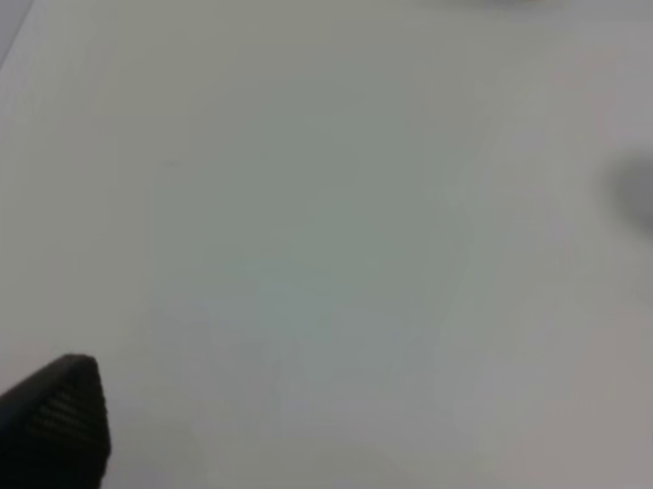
What's the camera's distance to the spot at column 330, row 400?
[A] 57.6 cm [B] 35.8 cm [C] 22.2 cm

B

Q: distance between the spot at column 604, row 10 and the spot at column 352, row 158?
[A] 73.6 cm [B] 50.9 cm [C] 24.4 cm [D] 35.3 cm

C

How much distance separates the camera from the spot at column 604, row 10?
[A] 25.5 cm [B] 217.0 cm [C] 106.3 cm [D] 52.1 cm

D

From where this photo was taken, how far away is the spot at column 352, row 158?
[A] 24.6 cm [B] 44.4 cm

B

The spot at column 209, row 207 — depth?
[A] 24.4 cm [B] 73.6 cm [C] 42.4 cm [D] 14.1 cm

C

